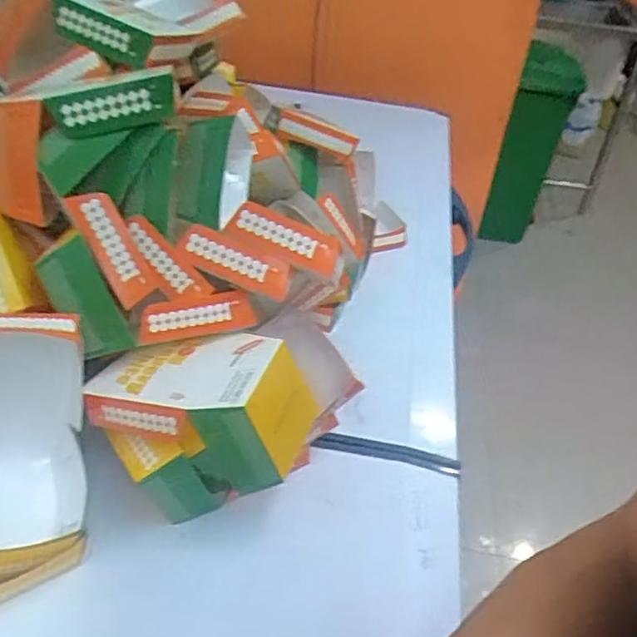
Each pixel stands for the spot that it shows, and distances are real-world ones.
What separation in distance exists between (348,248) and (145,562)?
465mm

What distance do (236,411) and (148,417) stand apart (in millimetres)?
79

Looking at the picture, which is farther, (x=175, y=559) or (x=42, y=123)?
(x=175, y=559)

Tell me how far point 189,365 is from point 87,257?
124 millimetres

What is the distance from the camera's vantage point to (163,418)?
0.523m

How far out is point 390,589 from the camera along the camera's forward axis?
1.962 ft

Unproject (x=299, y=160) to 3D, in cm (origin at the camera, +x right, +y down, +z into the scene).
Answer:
(-2.4, -19.9, 80.5)

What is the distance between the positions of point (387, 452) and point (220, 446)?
0.805 feet

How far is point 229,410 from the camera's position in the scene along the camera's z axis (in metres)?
0.511

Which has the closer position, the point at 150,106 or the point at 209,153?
the point at 150,106

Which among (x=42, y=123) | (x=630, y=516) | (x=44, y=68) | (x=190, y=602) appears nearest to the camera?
(x=630, y=516)

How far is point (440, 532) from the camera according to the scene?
637 mm

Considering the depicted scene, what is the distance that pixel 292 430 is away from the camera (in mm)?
598

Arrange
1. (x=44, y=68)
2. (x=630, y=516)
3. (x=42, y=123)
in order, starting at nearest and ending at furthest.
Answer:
(x=630, y=516) < (x=42, y=123) < (x=44, y=68)

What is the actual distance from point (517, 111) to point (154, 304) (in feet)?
7.432

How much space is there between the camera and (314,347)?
66.1 centimetres

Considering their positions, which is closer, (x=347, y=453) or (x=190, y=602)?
(x=190, y=602)

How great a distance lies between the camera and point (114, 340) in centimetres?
55.4

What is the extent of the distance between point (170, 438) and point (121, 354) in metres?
0.089

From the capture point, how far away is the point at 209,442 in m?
0.532

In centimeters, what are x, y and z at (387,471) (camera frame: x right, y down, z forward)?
(7.5, 16.6, 69.1)

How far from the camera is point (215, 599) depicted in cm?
58.1

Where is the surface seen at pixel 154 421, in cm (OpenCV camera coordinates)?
(-13.6, 8.5, 53.0)
